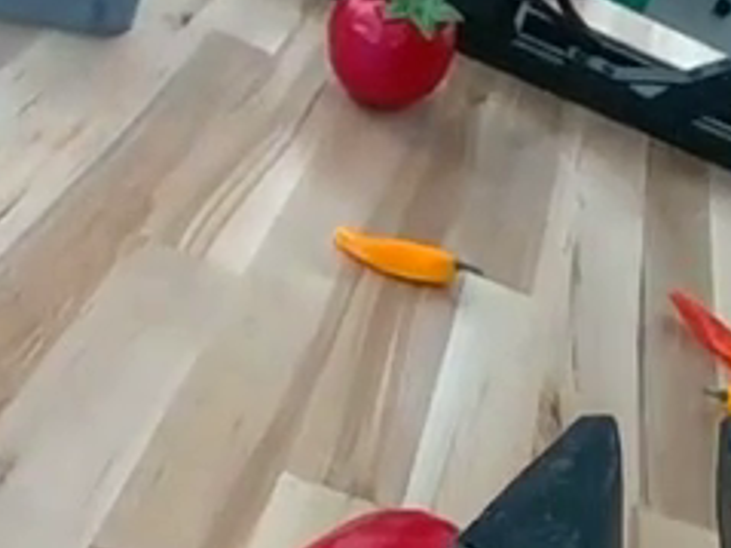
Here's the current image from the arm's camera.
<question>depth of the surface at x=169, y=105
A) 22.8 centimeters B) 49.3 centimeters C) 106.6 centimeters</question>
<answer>B)</answer>
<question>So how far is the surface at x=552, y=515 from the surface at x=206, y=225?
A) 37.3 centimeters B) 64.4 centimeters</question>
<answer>A)</answer>
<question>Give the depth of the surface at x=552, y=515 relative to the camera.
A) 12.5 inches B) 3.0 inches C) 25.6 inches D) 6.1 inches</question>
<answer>B)</answer>
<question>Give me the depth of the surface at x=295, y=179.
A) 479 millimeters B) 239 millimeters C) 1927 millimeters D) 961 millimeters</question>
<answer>A)</answer>
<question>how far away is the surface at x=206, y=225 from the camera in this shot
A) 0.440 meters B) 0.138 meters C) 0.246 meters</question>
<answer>A)</answer>
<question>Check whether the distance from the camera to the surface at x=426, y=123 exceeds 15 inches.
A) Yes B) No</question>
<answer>A)</answer>
